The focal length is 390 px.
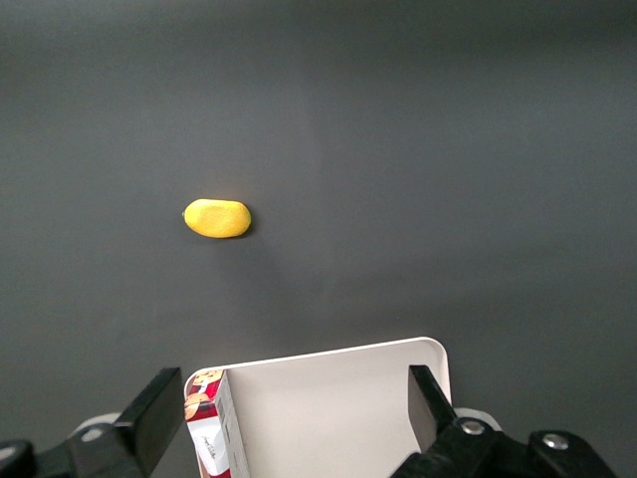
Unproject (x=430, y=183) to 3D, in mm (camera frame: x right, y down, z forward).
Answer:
(150, -83, 529)

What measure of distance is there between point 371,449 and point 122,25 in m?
0.678

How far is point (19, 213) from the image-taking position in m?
0.516

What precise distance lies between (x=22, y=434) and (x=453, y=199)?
69.6 centimetres

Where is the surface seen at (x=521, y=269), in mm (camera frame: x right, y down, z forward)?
(285, 36, 548)

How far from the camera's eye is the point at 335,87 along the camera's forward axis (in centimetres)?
50.9

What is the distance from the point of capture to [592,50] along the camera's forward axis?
0.515 metres

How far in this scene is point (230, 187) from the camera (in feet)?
1.708

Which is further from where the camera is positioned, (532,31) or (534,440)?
(532,31)

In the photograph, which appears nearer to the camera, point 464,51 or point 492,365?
point 464,51

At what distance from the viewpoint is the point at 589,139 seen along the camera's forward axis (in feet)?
1.736

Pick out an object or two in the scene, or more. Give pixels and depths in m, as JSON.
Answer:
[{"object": "tray", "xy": [338, 399], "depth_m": 0.561}, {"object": "box", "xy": [209, 422], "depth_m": 0.472}]

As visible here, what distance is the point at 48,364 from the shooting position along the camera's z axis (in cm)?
54.1

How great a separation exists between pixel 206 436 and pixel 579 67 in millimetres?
684

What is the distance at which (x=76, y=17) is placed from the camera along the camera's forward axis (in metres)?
0.489

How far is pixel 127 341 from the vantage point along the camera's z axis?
54.2 centimetres

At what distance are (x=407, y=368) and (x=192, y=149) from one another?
429 mm

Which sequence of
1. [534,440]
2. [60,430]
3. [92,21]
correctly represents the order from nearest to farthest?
1. [534,440]
2. [92,21]
3. [60,430]
